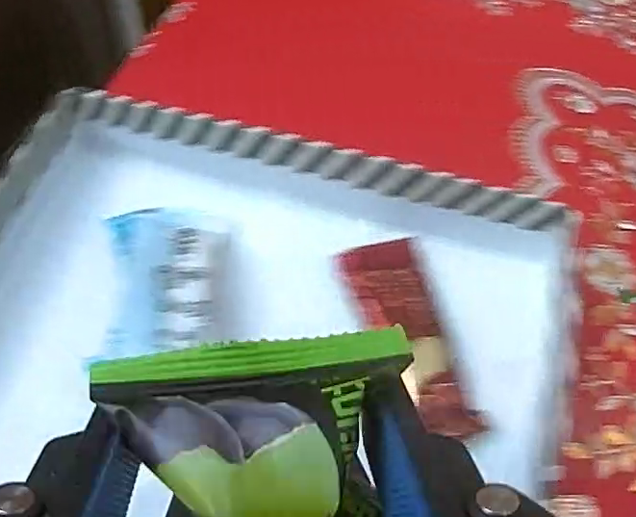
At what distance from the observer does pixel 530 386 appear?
0.708 ft

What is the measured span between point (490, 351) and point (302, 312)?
76mm

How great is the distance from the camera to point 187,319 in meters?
0.202

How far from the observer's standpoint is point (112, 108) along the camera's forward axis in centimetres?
24.2

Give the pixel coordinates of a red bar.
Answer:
[406,323]

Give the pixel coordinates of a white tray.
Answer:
(291,149)

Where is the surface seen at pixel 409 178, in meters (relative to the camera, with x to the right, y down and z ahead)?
(0.036, -0.031, 0.229)

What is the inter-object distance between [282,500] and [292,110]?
234 millimetres

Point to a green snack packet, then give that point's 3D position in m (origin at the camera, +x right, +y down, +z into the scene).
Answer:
(262,486), at (-0.008, 0.037, 0.090)

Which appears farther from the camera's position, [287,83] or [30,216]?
[287,83]

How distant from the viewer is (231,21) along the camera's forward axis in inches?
13.20

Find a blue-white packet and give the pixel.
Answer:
(170,279)

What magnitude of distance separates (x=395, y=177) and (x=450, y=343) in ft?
0.222

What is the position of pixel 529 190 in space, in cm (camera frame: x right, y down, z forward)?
(10.4, -3.2, 27.5)

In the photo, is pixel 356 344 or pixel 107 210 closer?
pixel 356 344

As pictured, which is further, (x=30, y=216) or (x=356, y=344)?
(x=30, y=216)

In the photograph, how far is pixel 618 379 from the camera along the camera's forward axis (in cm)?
22.4

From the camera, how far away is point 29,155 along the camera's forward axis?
225mm

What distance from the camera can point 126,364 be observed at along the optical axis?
103mm

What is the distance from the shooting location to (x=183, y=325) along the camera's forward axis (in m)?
0.200

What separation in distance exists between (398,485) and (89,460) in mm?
51
